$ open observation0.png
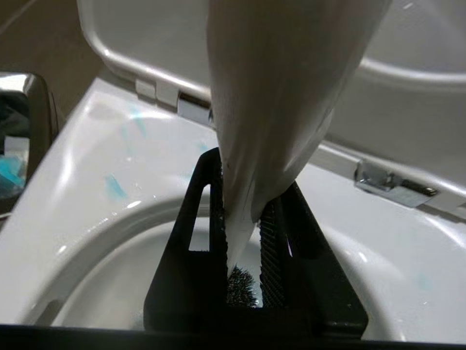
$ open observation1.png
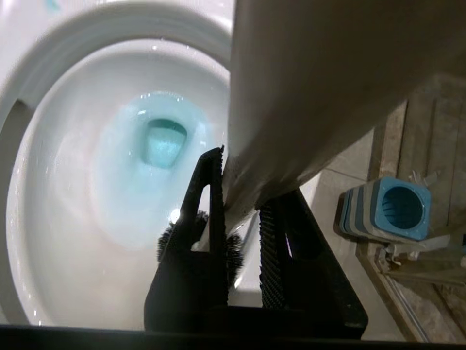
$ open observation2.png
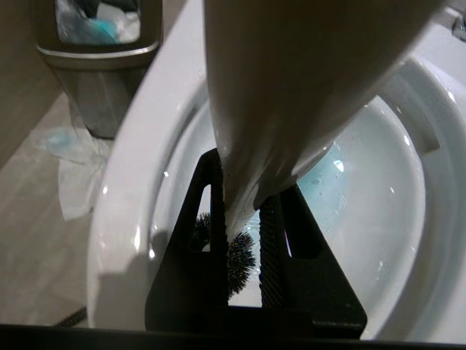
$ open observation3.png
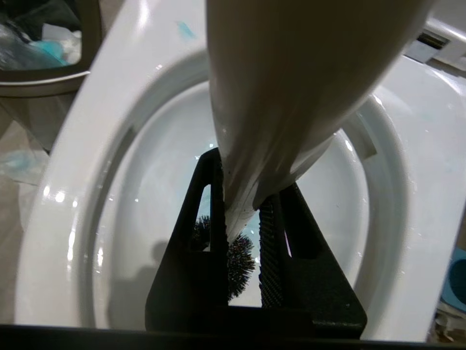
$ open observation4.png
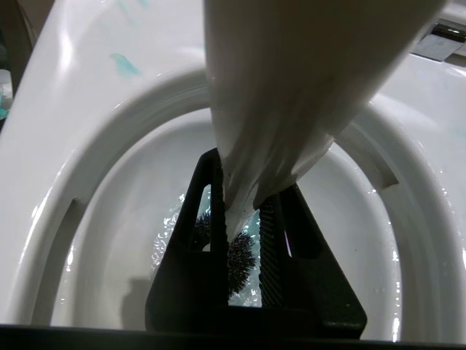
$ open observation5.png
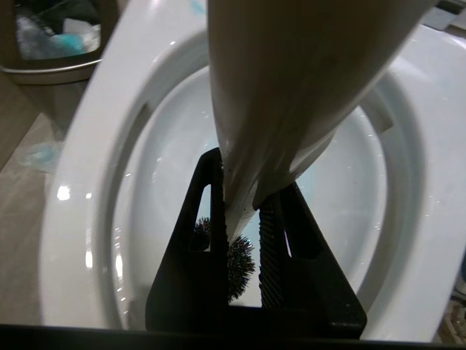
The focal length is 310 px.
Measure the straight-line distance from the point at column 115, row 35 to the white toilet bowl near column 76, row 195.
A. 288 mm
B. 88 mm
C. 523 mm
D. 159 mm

D

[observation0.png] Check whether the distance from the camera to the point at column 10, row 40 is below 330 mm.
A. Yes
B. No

B

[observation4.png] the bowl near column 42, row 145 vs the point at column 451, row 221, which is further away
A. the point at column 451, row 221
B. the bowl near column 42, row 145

A

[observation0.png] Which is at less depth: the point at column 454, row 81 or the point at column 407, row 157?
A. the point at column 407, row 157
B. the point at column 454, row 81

B

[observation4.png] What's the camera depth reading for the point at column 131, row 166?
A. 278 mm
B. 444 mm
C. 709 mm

A

